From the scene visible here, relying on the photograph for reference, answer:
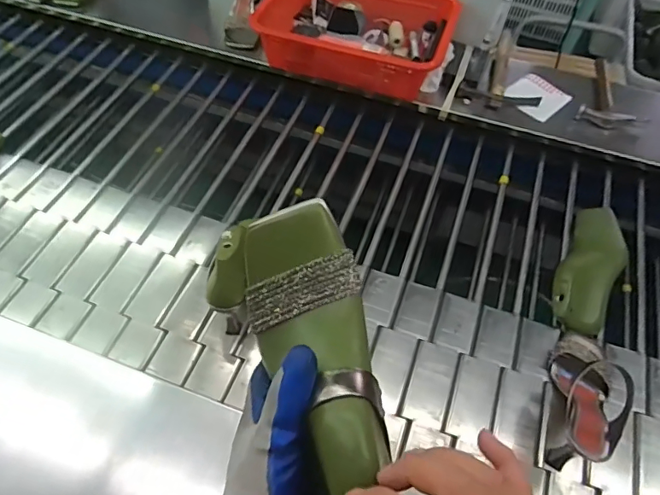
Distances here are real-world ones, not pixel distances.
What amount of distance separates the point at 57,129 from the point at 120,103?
146 mm

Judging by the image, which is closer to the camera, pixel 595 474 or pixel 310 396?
pixel 310 396

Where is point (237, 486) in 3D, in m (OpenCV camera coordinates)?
(-0.055, 0.144, 0.281)

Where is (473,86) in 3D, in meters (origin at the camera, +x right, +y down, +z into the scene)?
(0.309, -0.346, 1.058)

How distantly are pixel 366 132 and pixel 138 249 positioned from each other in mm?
568

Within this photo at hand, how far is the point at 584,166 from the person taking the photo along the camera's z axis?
1026 mm

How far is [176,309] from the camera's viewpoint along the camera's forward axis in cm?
76.4

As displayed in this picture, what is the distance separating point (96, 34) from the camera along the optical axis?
1.225 metres

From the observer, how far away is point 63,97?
1.106 m

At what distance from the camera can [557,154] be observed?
1038 millimetres

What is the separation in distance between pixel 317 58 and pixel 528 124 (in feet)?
1.531

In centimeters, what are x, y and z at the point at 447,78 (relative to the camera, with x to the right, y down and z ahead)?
(25.5, -36.4, 106.2)

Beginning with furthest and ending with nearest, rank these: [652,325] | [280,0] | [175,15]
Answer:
[175,15] > [280,0] > [652,325]

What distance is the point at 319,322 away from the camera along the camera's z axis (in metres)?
0.325

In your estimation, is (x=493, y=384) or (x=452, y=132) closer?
(x=493, y=384)

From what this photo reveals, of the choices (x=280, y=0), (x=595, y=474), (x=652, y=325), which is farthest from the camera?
(x=280, y=0)

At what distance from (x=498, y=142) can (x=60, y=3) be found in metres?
1.132

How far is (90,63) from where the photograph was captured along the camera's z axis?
1163 millimetres

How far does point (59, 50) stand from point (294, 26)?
0.587 m

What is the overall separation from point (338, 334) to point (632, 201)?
89.6 cm

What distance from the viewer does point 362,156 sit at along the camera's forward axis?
1.026 meters

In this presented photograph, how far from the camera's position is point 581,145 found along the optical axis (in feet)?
3.451
